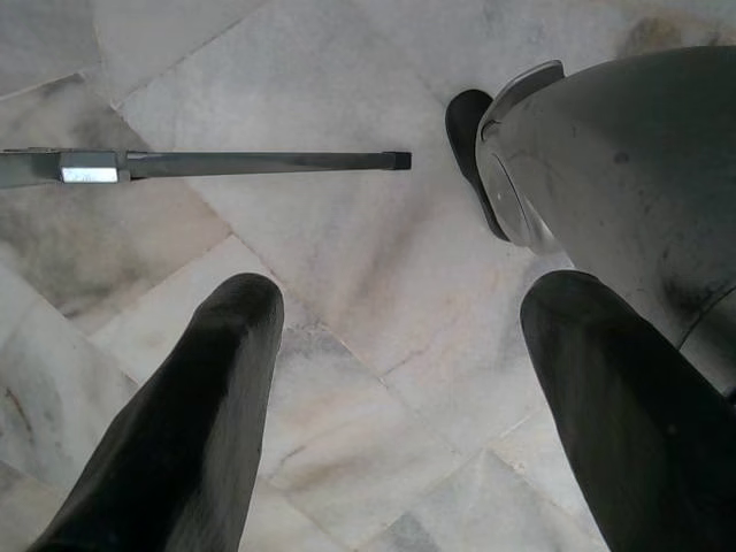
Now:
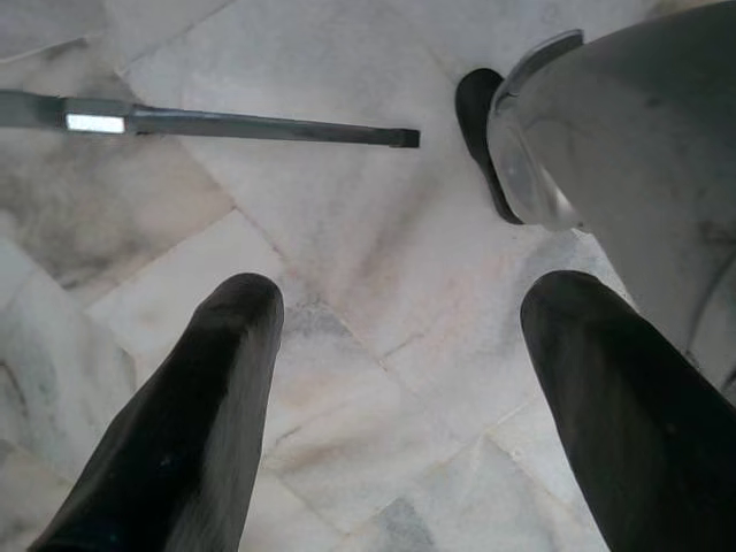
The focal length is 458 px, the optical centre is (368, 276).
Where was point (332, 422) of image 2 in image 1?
[336, 441]
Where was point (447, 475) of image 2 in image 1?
[452, 489]
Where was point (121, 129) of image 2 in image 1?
[114, 178]
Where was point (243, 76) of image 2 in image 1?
[235, 105]
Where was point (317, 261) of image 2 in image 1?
[315, 283]
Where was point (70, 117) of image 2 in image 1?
[65, 171]
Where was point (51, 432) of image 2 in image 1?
[58, 459]
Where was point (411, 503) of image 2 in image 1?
[417, 518]
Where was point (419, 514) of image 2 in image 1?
[425, 529]
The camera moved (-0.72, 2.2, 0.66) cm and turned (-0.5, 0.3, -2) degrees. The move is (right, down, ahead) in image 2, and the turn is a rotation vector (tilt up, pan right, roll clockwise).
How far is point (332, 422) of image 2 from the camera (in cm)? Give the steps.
Match in image 1: (336, 441)
Lens distortion: small
Corrected for the turn = (336, 441) rotated by (0.5, -0.3, 2) degrees = (328, 435)
Shift in y = 435 − 422 = 13 px
Pixels from centre = 435 − 276 = 159 px
Depth = (focal length × move down − pixels from centre × move ahead) / shift = (458 × 2.2 − 159 × 0.66) / 13 = (1007.6 − 104.94) / 13 = 902.66 / 13 = 69.4 cm
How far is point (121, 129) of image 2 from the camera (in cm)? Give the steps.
Match in image 1: (114, 178)
Lens distortion: small
Corrected for the turn = (114, 178) rotated by (0.5, -0.3, 2) degrees = (114, 165)
Shift in y = 165 − 129 = 36 px
Pixels from centre = 165 − 276 = -111 px
Depth = (focal length × move down − pixels from centre × move ahead) / shift = (458 × 2.2 − (-111) × 0.66) / 36 = (1007.6 − (-73.26)) / 36 = 1080.86 / 36 = 30.0 cm
